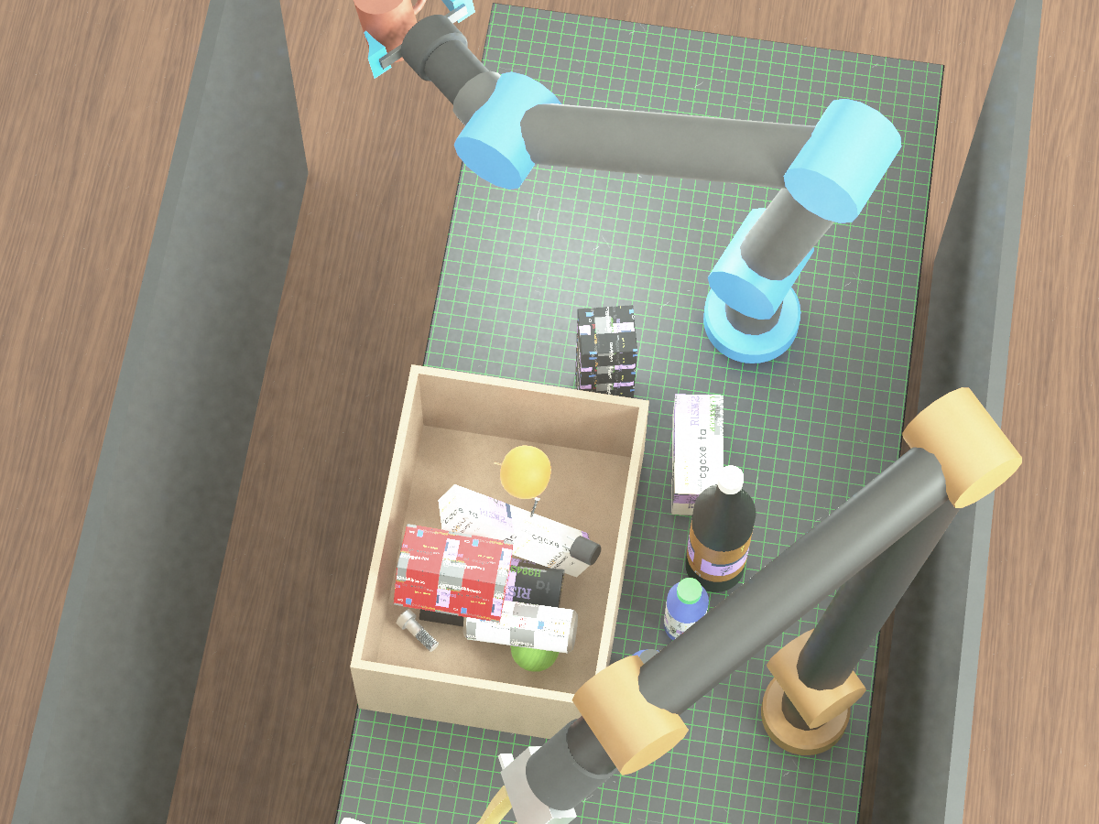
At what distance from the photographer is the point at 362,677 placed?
3.183 m

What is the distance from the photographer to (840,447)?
3.448 metres

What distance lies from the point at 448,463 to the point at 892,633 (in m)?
0.899

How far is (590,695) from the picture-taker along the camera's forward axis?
2.667 metres

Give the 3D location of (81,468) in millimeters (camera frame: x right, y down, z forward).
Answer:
(-723, 87, 4093)

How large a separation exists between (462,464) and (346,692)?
2.156ft

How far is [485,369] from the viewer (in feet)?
11.445

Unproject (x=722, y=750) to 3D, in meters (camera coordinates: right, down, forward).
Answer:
(0.214, 0.420, 3.287)

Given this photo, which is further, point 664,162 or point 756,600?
point 664,162

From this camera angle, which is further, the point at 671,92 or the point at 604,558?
the point at 671,92

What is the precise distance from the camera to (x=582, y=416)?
3.338 metres

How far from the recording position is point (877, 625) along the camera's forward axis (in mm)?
2966

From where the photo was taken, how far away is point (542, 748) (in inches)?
108.54

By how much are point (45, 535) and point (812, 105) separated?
4.428 feet

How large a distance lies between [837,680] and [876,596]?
233mm

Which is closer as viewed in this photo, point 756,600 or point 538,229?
point 756,600

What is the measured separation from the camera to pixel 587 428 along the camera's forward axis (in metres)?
3.371
